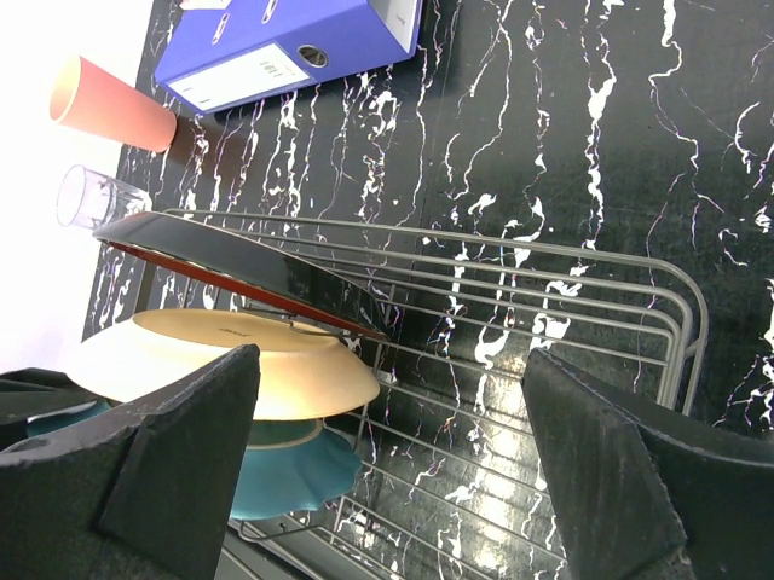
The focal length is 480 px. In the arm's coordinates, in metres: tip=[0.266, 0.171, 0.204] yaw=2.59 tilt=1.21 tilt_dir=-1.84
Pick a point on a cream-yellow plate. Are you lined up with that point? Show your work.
Cream-yellow plate: at (312, 377)
Where the gripper would land, going straight down: (568, 382)
Gap right in the picture ≈ -0.110 m
Gap up in the picture ≈ 0.003 m
Picture right, in the arm's axes = (cos(yaw), sin(yaw)) = (cos(2.59), sin(2.59)) = (-0.852, 0.524)
Picture up, in the arm's axes = (-sin(yaw), cos(yaw)) = (-0.524, -0.852)
Move = gap right × picture right + gap up × picture up = -0.110 × (-0.852, 0.524) + 0.003 × (-0.524, -0.852) = (0.092, -0.060) m
Target = tip + move = (0.266, 0.171) + (0.092, -0.060) = (0.358, 0.111) m
Distance to move = √(0.092² + (-0.060)²) = 0.110 m
Lined up (within 0.02 m)? 0.110 ≥ 0.02, so no
